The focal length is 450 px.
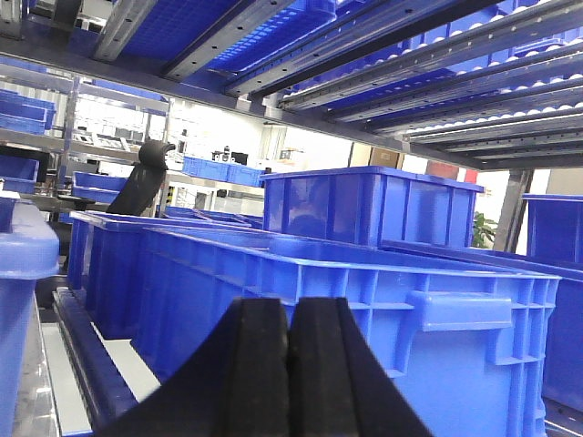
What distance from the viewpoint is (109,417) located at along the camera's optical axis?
462mm

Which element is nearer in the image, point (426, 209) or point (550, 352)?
point (550, 352)

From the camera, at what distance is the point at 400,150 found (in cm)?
131.6

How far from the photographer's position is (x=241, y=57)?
2.988 ft

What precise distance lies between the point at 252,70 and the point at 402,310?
2.304ft

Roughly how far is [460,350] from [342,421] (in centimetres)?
35.1

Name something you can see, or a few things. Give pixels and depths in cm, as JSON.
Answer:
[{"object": "large blue bin", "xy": [364, 309], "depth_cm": 31.4}]

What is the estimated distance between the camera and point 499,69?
792 mm

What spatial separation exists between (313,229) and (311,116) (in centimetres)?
29.4

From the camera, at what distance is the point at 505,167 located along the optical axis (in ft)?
4.591

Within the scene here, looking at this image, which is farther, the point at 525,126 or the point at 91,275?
the point at 525,126

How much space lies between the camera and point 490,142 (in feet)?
4.070

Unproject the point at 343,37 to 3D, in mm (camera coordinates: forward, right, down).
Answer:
(704, 99, -252)

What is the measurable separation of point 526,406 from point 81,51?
89.8cm

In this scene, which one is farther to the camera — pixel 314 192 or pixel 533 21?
pixel 314 192

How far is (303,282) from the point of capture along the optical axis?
29.5cm

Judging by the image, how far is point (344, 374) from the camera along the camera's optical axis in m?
0.084

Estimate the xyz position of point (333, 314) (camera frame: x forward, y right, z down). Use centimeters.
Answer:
(10.3, 1.2, 2.7)
